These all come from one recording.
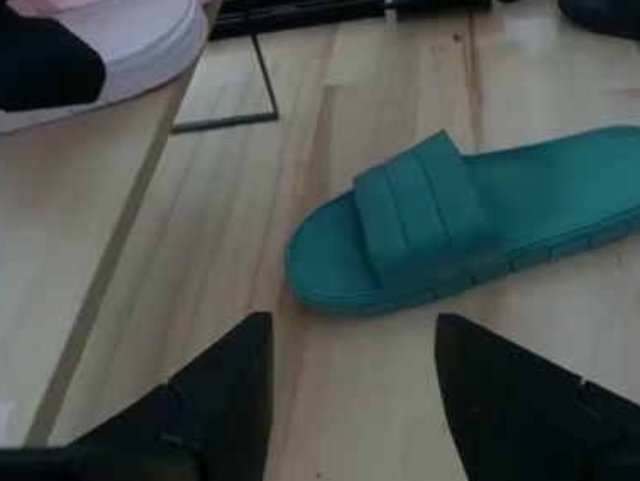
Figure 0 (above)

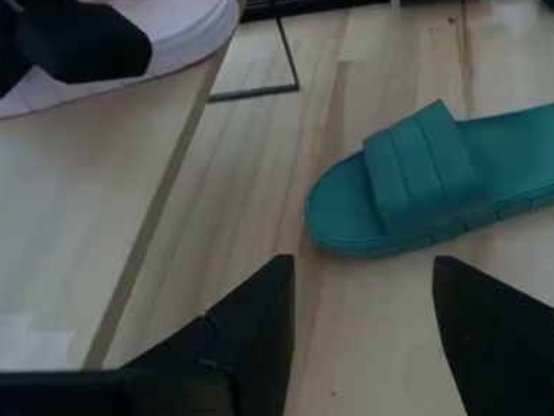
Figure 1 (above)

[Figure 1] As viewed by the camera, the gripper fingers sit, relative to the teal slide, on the left.
